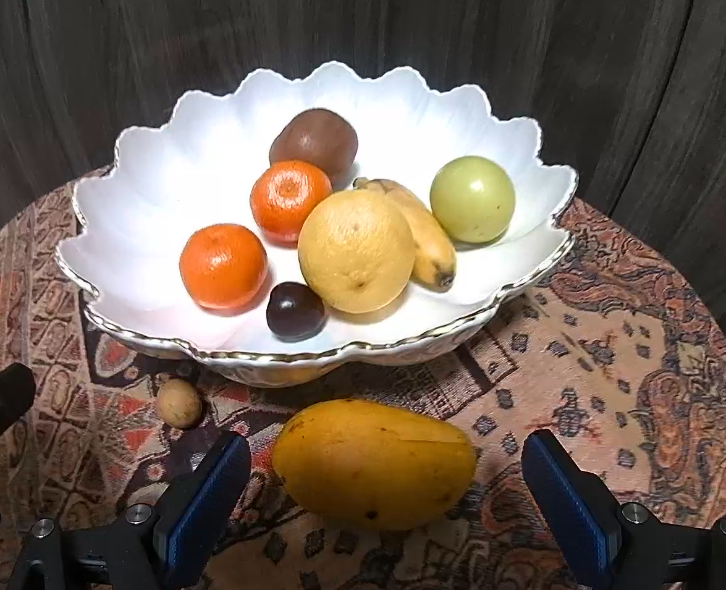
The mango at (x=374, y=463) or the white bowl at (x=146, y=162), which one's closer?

mango

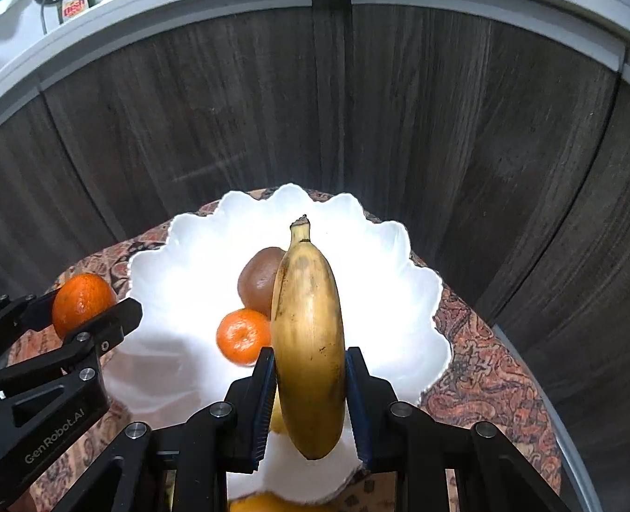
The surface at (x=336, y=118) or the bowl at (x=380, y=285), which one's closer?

bowl at (x=380, y=285)

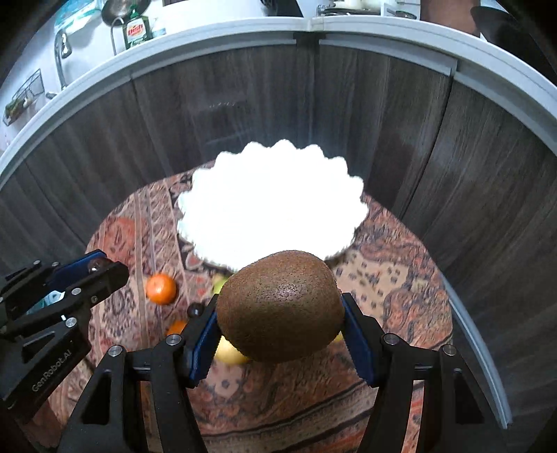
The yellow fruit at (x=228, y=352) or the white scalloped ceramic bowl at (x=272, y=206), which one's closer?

yellow fruit

